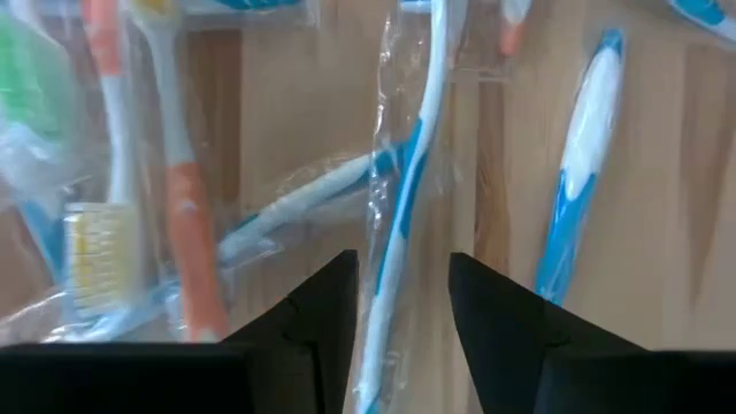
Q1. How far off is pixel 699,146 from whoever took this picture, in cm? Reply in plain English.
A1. Pixel 699,146 lies at roughly 16.7 centimetres from the camera.

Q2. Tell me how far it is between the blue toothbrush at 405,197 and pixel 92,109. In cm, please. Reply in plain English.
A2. The Euclidean distance from the blue toothbrush at 405,197 to pixel 92,109 measures 10.4 centimetres.

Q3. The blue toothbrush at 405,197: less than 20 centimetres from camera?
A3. Yes.

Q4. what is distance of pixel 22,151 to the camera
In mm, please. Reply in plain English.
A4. Measured from the camera, pixel 22,151 is 111 millimetres away.

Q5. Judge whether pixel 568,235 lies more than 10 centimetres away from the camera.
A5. Yes.

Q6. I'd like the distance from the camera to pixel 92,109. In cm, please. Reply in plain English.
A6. The estimated depth of pixel 92,109 from the camera is 11.5 centimetres.

